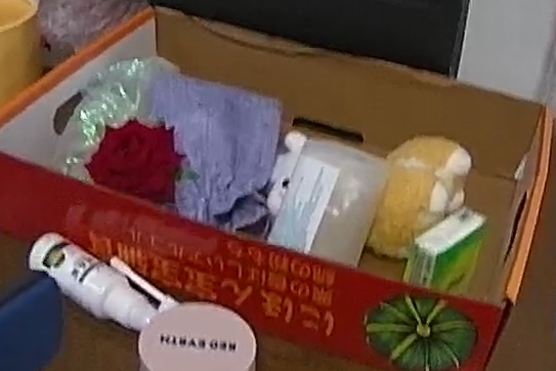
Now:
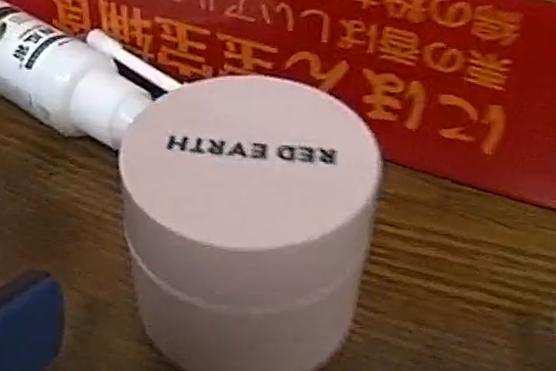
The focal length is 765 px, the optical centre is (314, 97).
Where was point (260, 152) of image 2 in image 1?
[202, 344]
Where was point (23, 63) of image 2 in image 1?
[77, 279]
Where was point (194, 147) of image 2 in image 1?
[172, 340]
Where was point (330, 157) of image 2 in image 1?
[233, 347]
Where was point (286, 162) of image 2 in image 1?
[213, 349]
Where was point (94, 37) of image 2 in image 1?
[115, 262]
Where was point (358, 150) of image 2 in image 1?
[246, 344]
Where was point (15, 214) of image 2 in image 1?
[76, 363]
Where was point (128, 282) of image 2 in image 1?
out of view
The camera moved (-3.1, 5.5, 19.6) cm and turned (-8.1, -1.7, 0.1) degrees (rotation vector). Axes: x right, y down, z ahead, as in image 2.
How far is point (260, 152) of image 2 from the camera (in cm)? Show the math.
Match in image 1: (202, 344)
Lens distortion: too large to triangulate
Depth ≈ 16.2 cm
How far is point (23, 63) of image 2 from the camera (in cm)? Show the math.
Match in image 1: (77, 279)
Lens distortion: too large to triangulate
Depth ≈ 22.7 cm
